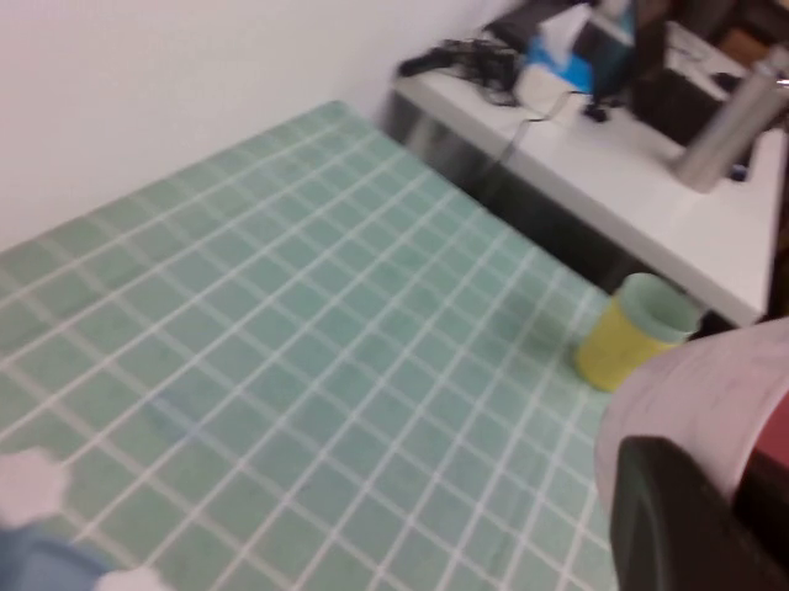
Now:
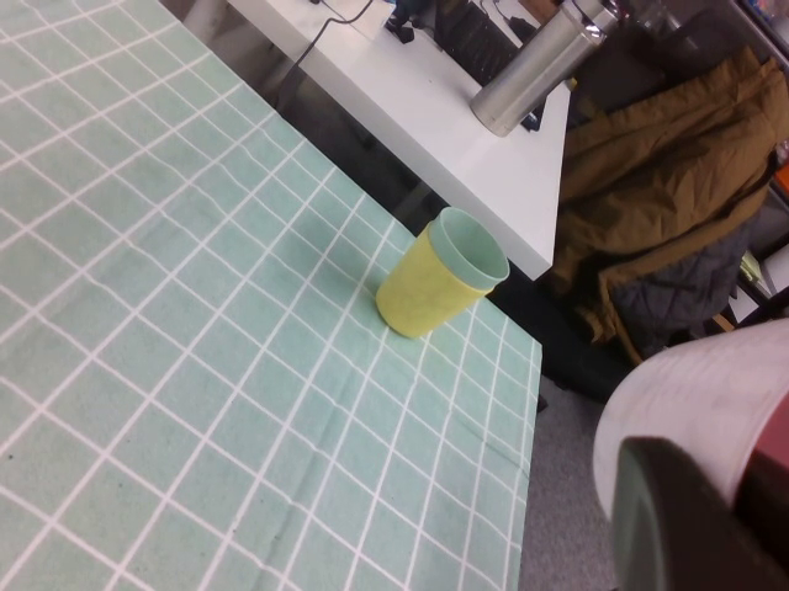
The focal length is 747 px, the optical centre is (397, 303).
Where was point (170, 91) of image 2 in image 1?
[400, 206]
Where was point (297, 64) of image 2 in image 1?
[500, 162]
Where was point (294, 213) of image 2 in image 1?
[499, 292]
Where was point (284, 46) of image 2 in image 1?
[488, 147]
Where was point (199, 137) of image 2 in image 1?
[422, 239]
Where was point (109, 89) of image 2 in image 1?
[356, 213]
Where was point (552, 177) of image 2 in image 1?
[765, 226]
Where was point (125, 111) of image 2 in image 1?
[368, 227]
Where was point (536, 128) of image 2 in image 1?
[742, 178]
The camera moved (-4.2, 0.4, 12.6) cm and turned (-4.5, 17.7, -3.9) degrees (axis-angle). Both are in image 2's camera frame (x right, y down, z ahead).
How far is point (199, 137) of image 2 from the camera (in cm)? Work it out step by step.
In image 1: (422, 239)
Lens distortion: small
Without the rotation = (422, 239) rotated by (4.5, -17.7, 3.9) degrees = (192, 169)
Disparity in y = 169 − 137 = 32 px
Pixels from centre = 169 − 303 = -134 px
Depth = (focal length × move down − pixels from centre × move ahead) ÷ disparity = (747 × 0.4 − (-134) × 12.6) ÷ 32 = (298.8 − (-1688.4)) ÷ 32 = 1987.2 ÷ 32 = 62.1 cm
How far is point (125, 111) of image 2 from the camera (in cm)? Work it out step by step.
In image 1: (368, 227)
Lens distortion: small
Without the rotation = (368, 227) rotated by (4.5, -17.7, 3.9) degrees = (132, 150)
Disparity in y = 150 − 111 = 39 px
Pixels from centre = 150 − 303 = -153 px
Depth = (focal length × move down − pixels from centre × move ahead) ÷ disparity = (747 × 0.4 − (-153) × 12.6) ÷ 39 = (298.8 − (-1927.8)) ÷ 39 = 2226.6 ÷ 39 = 57.1 cm
